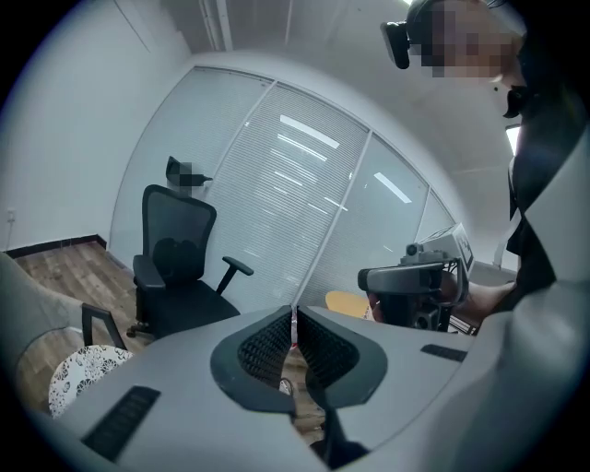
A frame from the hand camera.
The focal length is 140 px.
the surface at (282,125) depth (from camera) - 41.7in
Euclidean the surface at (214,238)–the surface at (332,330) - 49.5in
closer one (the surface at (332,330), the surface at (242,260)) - the surface at (332,330)
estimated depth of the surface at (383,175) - 49.0in
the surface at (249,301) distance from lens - 47.6in
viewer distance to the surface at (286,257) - 47.3in
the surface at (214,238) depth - 43.3in
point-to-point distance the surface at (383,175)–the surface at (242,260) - 64.4in
